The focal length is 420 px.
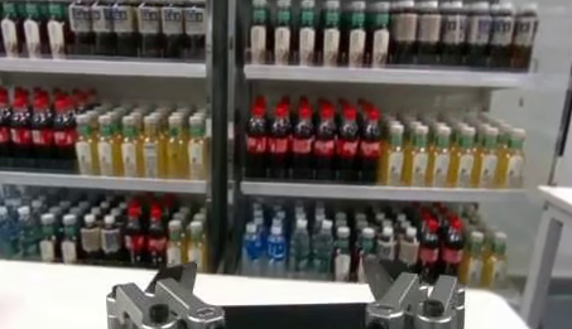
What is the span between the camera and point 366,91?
5.207 feet

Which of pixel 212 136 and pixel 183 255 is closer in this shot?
pixel 212 136

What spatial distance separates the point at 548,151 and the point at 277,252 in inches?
34.25

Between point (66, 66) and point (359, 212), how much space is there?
3.577 feet

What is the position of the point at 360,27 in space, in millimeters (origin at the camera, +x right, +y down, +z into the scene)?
(225, -417, 1291)

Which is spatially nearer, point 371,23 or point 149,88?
point 371,23

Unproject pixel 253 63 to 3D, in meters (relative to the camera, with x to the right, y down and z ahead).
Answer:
(-0.102, -0.309, 1.294)

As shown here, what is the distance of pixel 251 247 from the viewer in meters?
1.362

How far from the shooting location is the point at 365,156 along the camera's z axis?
133.4 cm

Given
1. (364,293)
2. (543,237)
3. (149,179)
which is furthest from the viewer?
(149,179)

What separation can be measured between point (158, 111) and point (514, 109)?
118.8cm

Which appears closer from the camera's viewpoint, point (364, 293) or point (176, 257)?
point (364, 293)

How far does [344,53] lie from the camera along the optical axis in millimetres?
1325

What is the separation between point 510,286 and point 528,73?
0.688m

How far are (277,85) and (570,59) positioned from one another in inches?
35.54

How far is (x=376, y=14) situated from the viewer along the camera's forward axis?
128.8 cm

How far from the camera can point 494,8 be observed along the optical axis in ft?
4.222

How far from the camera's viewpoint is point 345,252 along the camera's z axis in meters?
1.370

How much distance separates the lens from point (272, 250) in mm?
1362

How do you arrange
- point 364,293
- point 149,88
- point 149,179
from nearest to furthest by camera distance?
point 364,293 → point 149,179 → point 149,88

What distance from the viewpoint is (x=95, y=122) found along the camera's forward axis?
134.5 centimetres

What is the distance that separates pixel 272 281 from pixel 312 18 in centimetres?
93.3

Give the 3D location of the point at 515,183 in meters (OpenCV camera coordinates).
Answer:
(0.720, 0.060, 1.331)
